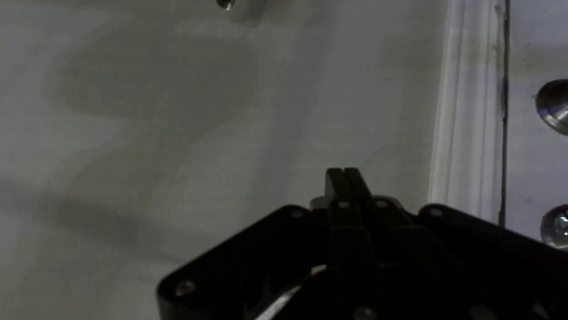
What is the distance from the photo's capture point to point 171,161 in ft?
1.21

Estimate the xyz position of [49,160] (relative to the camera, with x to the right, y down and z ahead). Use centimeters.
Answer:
(-27.1, 0.1, 38.5)

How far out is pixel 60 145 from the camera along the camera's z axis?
39.0 centimetres

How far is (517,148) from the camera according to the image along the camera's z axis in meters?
0.33

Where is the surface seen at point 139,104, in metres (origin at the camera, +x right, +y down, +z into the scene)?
(-0.173, -0.067, 0.398)

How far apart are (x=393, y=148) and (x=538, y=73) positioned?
177 millimetres

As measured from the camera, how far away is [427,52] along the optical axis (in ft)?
1.25

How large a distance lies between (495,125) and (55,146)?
48.7cm

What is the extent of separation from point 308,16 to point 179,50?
166mm

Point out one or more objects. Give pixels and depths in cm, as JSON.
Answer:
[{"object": "wall", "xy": [210, 179], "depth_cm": 35.8}]

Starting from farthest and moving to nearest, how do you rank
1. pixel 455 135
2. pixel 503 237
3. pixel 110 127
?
pixel 110 127 → pixel 455 135 → pixel 503 237

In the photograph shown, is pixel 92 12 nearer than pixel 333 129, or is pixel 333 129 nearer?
pixel 333 129

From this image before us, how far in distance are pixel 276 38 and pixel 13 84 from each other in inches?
13.23

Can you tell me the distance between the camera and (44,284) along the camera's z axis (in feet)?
1.10

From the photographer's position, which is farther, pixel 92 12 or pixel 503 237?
pixel 92 12

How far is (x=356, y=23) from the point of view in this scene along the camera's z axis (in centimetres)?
40.0

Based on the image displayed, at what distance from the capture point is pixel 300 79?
0.39 metres

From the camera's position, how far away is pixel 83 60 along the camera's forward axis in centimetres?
42.4
